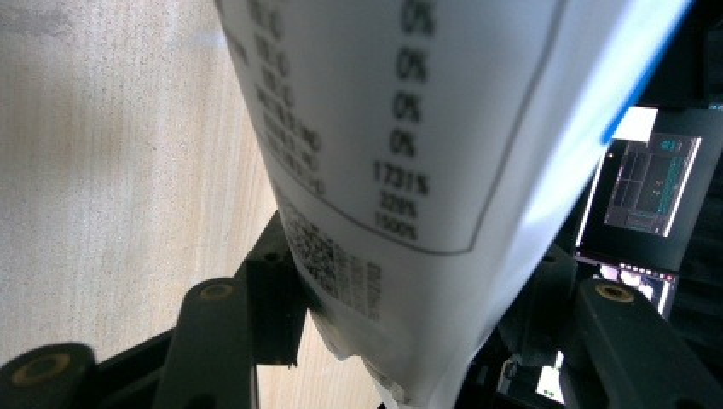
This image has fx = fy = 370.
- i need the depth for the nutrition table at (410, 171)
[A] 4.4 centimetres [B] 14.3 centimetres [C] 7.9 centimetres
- [A]
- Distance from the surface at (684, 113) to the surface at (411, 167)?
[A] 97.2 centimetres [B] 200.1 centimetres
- [B]
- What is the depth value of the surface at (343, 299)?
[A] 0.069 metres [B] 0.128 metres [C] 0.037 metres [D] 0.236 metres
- [A]
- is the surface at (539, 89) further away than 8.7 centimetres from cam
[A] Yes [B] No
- [B]
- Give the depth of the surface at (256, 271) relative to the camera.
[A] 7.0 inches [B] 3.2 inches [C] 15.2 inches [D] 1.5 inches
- [B]
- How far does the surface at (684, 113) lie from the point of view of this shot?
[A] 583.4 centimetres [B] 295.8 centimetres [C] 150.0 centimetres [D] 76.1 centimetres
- [C]
